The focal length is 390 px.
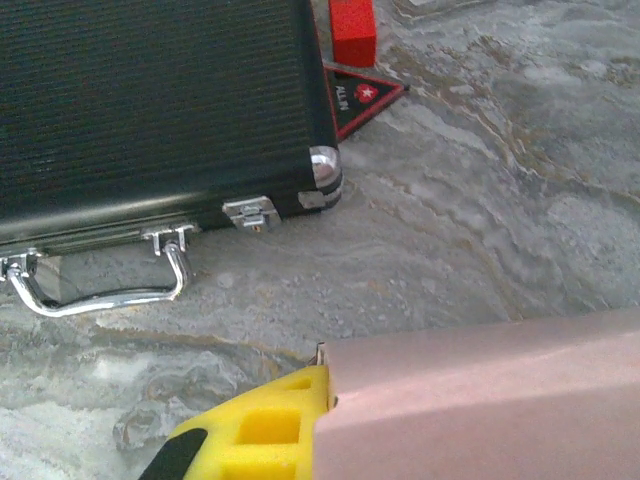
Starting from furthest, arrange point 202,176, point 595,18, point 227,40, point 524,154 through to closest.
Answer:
1. point 595,18
2. point 524,154
3. point 227,40
4. point 202,176

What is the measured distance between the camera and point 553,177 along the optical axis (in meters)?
0.252

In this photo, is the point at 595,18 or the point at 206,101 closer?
the point at 206,101

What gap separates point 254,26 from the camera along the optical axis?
0.221 metres

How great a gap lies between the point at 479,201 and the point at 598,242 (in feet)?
0.245

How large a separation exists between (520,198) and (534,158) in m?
0.031

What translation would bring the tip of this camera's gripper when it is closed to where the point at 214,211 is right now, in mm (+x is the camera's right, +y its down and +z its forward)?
(-62, -51, 121)

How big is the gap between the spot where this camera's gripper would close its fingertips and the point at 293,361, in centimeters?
14.4

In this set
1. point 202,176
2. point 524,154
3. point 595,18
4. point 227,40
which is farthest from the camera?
point 595,18

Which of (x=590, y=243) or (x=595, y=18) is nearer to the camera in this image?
(x=590, y=243)

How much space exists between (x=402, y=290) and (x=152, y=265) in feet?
0.526

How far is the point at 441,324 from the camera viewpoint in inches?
9.10

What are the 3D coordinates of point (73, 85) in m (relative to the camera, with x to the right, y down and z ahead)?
(-0.142, -0.088, 0.220)

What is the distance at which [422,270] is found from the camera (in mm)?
241

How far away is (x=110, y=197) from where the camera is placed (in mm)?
200

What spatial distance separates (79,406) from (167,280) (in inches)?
3.50

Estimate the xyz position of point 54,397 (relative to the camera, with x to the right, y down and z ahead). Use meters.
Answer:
(-0.163, 0.095, 0.234)

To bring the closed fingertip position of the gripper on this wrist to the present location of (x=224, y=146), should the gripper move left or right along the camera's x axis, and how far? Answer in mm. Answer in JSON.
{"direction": "left", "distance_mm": 53}

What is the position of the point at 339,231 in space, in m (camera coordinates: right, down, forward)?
(0.009, -0.006, 0.252)

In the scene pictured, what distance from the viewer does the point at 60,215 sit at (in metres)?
0.201

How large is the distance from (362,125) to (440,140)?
0.054m

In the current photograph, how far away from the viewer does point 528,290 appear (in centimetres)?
23.3

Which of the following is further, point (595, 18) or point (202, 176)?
point (595, 18)

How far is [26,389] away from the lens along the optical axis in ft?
0.778

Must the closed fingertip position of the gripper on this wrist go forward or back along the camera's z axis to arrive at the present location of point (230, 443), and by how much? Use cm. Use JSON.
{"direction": "back", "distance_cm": 3.3}

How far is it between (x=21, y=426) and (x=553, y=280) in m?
0.329

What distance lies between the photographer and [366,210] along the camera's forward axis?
25.5 centimetres
